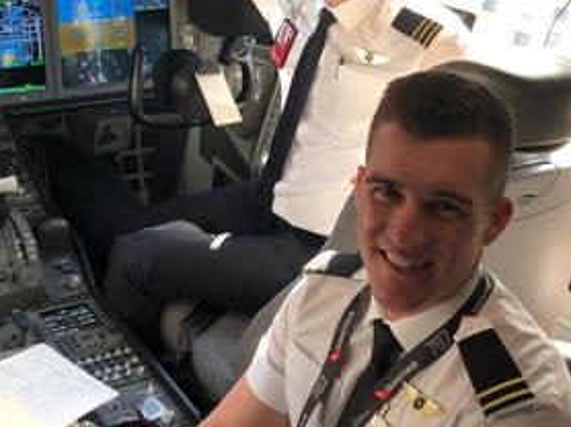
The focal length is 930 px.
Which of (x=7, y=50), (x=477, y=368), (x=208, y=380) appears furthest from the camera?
(x=7, y=50)

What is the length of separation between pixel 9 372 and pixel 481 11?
2.27 m

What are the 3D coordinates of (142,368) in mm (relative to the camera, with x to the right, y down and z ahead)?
(-372, 400, 2431)

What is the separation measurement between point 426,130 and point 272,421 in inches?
22.4

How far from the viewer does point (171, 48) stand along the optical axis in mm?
3244

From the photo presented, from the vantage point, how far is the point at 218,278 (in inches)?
99.9

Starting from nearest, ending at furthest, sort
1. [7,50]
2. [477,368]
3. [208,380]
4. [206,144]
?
[477,368] → [208,380] → [7,50] → [206,144]

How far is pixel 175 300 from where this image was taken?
261 centimetres

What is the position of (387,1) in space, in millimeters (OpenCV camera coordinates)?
(278, -585, 2552)

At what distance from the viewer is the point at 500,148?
4.21 ft

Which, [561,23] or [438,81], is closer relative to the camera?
[438,81]

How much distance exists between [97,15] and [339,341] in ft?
6.51

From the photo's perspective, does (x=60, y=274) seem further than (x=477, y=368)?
Yes

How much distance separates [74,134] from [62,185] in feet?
0.70

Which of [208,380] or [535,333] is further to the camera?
[208,380]

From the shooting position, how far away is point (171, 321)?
260 cm

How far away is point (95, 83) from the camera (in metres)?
3.12

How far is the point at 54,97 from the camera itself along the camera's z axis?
120 inches

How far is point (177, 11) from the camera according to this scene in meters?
3.23

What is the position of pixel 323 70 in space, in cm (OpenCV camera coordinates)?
(11, -41, 264)

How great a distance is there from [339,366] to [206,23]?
7.02ft

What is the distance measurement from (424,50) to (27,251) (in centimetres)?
125

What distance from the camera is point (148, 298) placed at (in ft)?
8.65
